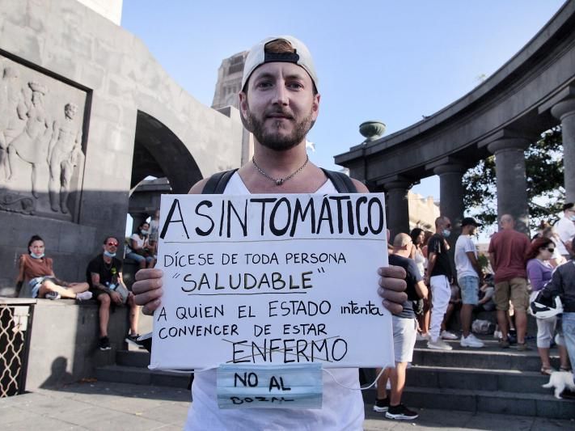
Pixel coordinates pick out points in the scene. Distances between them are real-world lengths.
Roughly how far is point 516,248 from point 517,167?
5995 mm

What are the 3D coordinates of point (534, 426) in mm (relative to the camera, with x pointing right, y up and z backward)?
(3006, -2564, -5351)

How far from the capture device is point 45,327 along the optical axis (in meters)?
7.10

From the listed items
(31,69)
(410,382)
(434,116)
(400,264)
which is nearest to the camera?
(400,264)

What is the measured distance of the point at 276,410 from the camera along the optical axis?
1595 mm

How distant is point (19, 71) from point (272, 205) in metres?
10.5

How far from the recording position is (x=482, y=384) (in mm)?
6442

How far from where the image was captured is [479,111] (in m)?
14.1

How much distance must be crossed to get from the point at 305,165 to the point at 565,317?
5114 mm

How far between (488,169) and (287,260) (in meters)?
21.0

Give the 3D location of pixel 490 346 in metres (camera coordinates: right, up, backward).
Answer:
(3.63, -2.34, -7.87)

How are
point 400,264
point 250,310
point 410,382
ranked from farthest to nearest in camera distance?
point 410,382 > point 400,264 > point 250,310

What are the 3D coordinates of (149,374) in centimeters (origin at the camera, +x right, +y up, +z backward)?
(-237, -273, -762)

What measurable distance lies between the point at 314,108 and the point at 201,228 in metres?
0.78

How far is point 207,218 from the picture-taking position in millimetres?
1816

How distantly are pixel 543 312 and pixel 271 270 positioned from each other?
551 cm

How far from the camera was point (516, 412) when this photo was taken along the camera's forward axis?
5.85 meters

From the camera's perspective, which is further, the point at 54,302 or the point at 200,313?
the point at 54,302

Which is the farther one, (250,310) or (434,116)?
(434,116)

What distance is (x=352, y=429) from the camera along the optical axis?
1654 millimetres

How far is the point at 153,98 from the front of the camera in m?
13.4

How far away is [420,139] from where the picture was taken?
55.4 ft
